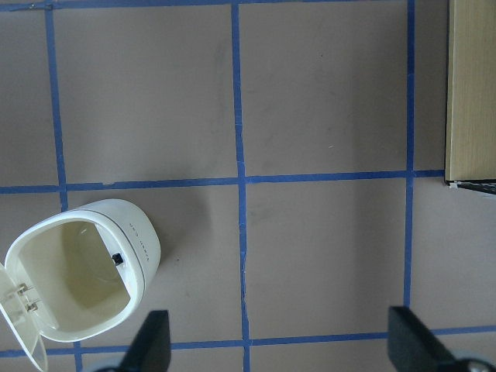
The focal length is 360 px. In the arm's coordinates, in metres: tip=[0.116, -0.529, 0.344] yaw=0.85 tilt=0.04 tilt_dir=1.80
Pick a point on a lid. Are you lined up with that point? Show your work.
Lid: pixel (14, 305)
Going straight down, the gripper lands at: (253, 213)
Error right in the picture ~ -0.235 m
Error up in the picture ~ -0.061 m
Picture right, in the arm's axes = (cos(yaw), sin(yaw)) = (cos(0.85), sin(0.85)) = (0.660, 0.751)
Picture up, in the arm's axes = (-sin(yaw), cos(yaw)) = (-0.751, 0.660)
Move = error right * picture right + error up * picture up = -0.235 * (0.660, 0.751) + (-0.061) * (-0.751, 0.660) = (-0.109, -0.217) m
New position = tip + move = (0.116, -0.529) + (-0.109, -0.217) = (0.007, -0.746) m
Distance to move = sqrt((-0.109)**2 + (-0.217)**2) = 0.243 m
Lined up (within 0.02 m)? 0.243 >= 0.02, so no
